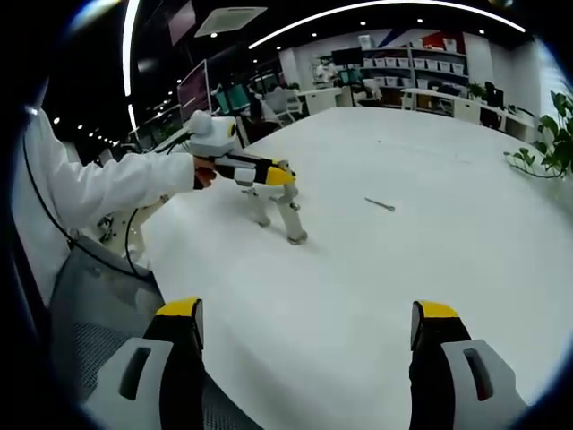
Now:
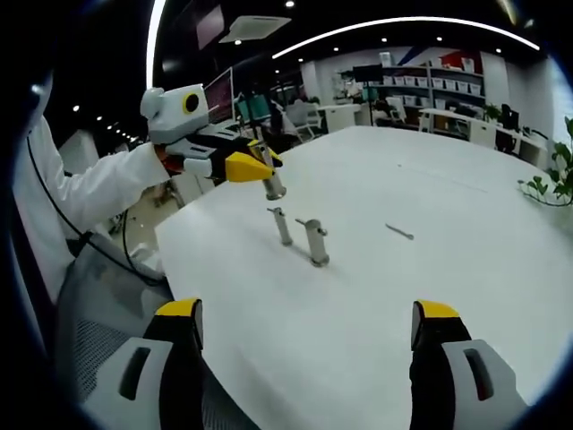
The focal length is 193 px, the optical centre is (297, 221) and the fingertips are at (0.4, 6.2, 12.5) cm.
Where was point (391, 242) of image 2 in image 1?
[372, 216]
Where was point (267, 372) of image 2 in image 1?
[265, 358]
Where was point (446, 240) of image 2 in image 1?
[430, 212]
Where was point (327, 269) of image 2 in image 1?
[306, 246]
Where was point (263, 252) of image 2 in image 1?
[242, 235]
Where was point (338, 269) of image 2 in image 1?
[318, 246]
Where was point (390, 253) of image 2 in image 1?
[371, 227]
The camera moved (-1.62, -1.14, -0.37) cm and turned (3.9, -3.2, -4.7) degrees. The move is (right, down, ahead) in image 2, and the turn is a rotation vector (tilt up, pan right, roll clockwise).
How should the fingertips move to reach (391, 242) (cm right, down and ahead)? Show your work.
Match in image 1: (372, 216)
Lens distortion: small
Without the rotation = (372, 216) rotated by (-3.9, 3.2, 4.7) degrees = (384, 236)
Disparity in x = 384 - 391 = -7 px, too small to triangulate
Estimated depth ~ 25.6 cm
Right of the camera ~ 13.6 cm
Down from the camera ~ 3.1 cm
From the fingertips = (right, down, depth) - fingertips = (13.6, 3.1, 25.6) - (0.4, 6.2, 12.5) = (13.2, -3.1, 13.1) cm
Between the fingers? no
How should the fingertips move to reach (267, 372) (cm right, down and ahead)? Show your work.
Match in image 1: (265, 358)
Lens distortion: too large to triangulate
Estimated depth ~ 14.5 cm
Right of the camera ~ -3.0 cm
Down from the camera ~ 14.9 cm
From the fingertips = (right, down, depth) - fingertips = (-3.0, 14.9, 14.5) - (0.4, 6.2, 12.5) = (-3.4, 8.7, 2.0) cm
Between the fingers? no
